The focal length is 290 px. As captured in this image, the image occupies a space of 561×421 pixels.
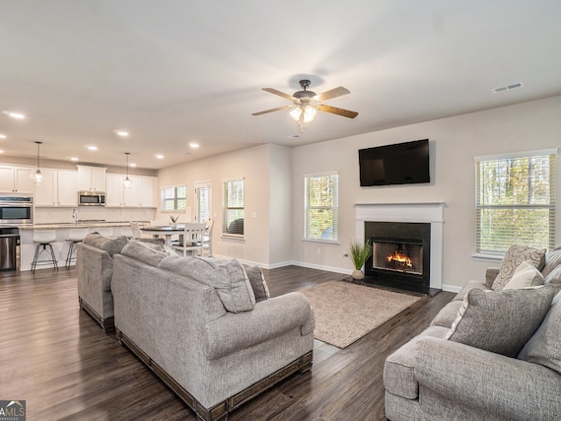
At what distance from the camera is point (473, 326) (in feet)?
4.63

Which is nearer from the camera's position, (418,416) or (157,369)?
(418,416)

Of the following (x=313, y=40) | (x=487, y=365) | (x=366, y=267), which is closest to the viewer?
(x=487, y=365)

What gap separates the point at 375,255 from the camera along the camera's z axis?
5646mm

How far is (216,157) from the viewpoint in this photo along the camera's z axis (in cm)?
788

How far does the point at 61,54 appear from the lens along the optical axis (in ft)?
9.27

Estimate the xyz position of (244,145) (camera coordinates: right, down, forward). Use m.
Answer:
(-0.84, -1.49, 6.74)

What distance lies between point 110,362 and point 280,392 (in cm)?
150

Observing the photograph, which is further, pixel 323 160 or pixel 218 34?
pixel 323 160

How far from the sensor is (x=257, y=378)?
199 cm

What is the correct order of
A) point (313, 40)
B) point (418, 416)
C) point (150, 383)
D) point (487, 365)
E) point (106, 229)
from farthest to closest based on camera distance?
point (106, 229) → point (313, 40) → point (150, 383) → point (418, 416) → point (487, 365)

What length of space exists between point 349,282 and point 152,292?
3.84 m

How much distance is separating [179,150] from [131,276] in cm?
538

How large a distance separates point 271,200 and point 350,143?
2.05m

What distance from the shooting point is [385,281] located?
5346 millimetres

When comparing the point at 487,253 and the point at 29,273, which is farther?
the point at 29,273

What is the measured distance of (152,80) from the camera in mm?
3375

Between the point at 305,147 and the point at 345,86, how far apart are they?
3.23m

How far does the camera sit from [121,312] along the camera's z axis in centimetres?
272

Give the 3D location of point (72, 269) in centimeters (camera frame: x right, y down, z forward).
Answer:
(-446, 127, 629)

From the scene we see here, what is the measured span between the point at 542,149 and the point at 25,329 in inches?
261

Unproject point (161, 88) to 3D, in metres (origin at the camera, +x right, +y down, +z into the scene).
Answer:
(-1.46, -1.50, 3.59)

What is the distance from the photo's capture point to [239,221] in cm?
735
